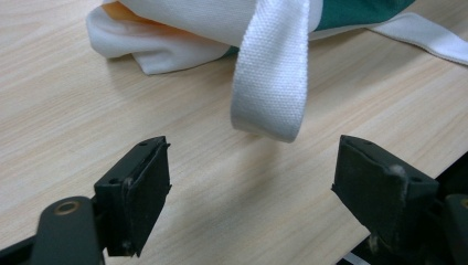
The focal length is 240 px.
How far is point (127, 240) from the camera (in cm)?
6.4
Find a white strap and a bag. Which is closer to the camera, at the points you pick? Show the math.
White strap: pixel (270, 74), depth ≈ 7.1 cm
Bag: pixel (171, 42), depth ≈ 15.3 cm
Comparison: 7.1 < 15.3
Closer to the camera: white strap
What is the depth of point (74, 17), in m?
0.189
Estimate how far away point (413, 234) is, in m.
0.065
